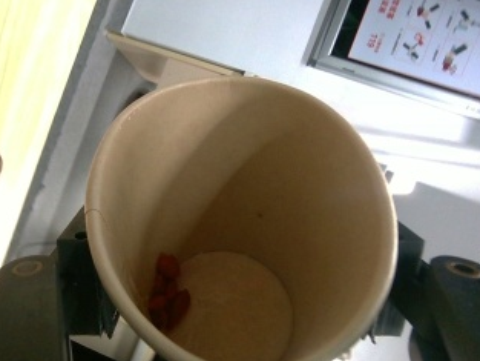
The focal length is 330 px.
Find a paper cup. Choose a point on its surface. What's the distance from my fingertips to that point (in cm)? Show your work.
Where the fingertips would meet: at (221, 202), depth ≈ 11.2 cm
Paper cup: at (235, 171), depth ≈ 12.7 cm
Forward = object depth - fingertip depth = 12.7 - 11.2 = 1.5 cm
Right of the fingertips ≈ 0.6 cm
Down from the fingertips ≈ -1.1 cm
Total distance = sqrt(forward^2 + right^2 + down^2) = sqrt(1.5^2 + 0.6^2 + (-1.1)^2) = 2.0 cm
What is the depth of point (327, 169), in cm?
9.4
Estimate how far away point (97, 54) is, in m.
1.517
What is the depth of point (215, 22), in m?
1.453
